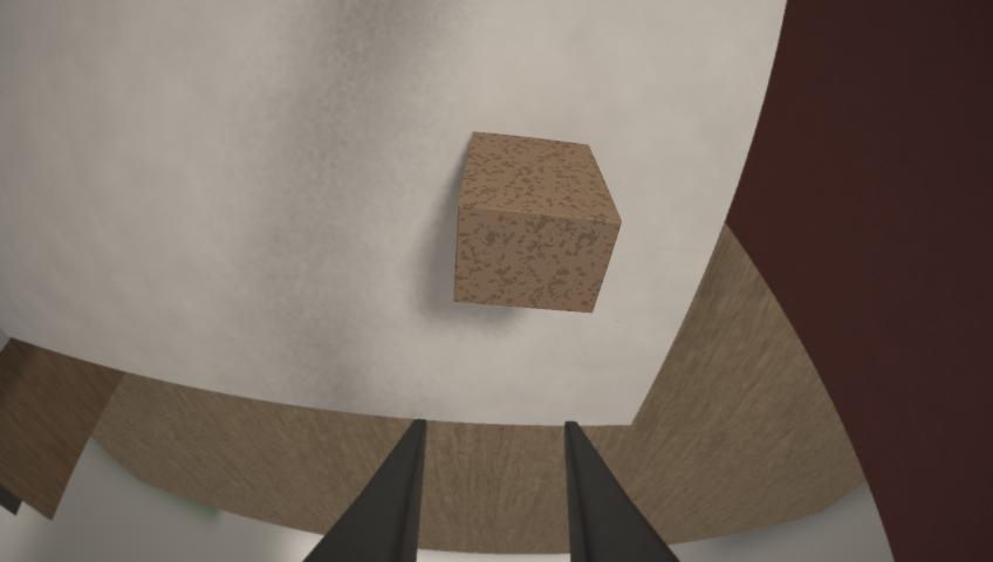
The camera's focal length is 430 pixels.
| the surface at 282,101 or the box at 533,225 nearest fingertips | the box |
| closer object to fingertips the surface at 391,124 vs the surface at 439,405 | the surface at 391,124 |
